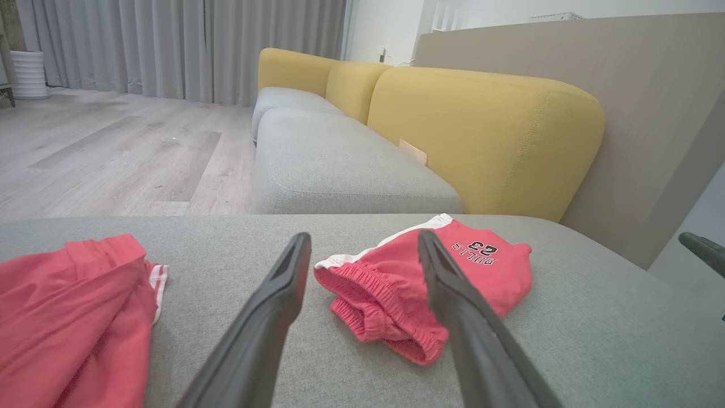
Prompt: Compare point 467,297 with the crumpled garment at 67,317: which one is closer to the camera?
Response: point 467,297

Prompt: What is the direct line distance between point 587,331 and the crumpled garment at 67,317, in centimeters?
Response: 45.6cm

Prompt: What's the distance from my viewpoint to point 75,111, in centimeters?
Response: 197.6cm

Prompt: Given point 468,35 and point 502,186, return the one closer to the camera.
Response: point 502,186

Prompt: What distance is point 639,334 from the camera at, in centimeters?
Response: 32.1cm

Prompt: Tell me the distance between the camera and point 587,331. Measure in centimeters.
Response: 30.8cm

Prompt: Point 639,334 and point 468,35: distance, in centimeters?
Response: 142.3cm

Prompt: Range to point 649,350, in centimeters?
Response: 30.2cm

